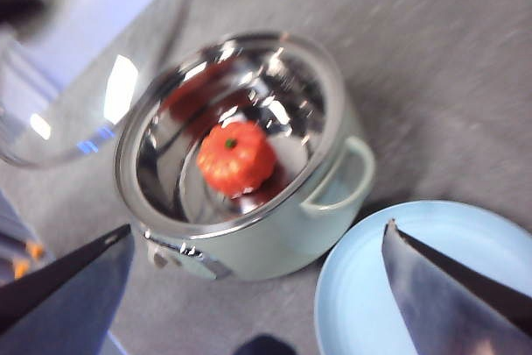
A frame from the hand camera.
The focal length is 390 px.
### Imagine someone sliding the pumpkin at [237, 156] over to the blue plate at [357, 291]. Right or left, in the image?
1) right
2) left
1

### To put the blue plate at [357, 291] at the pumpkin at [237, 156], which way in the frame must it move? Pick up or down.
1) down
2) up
2

